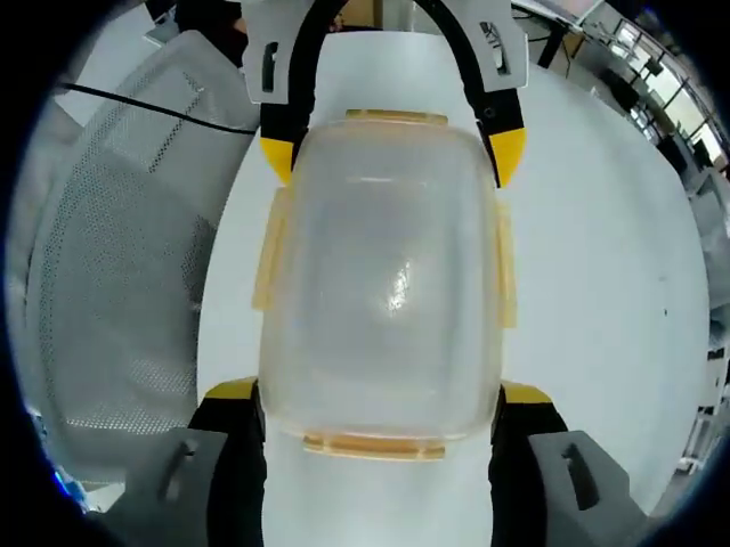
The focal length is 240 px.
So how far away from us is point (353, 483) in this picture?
approx. 13.9 cm
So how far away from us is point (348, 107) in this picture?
approx. 21.7 cm
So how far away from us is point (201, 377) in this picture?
approx. 16.0 cm
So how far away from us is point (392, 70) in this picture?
approx. 23.6 cm
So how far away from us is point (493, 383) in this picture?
approx. 9.1 cm
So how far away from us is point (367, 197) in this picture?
approx. 11.9 cm
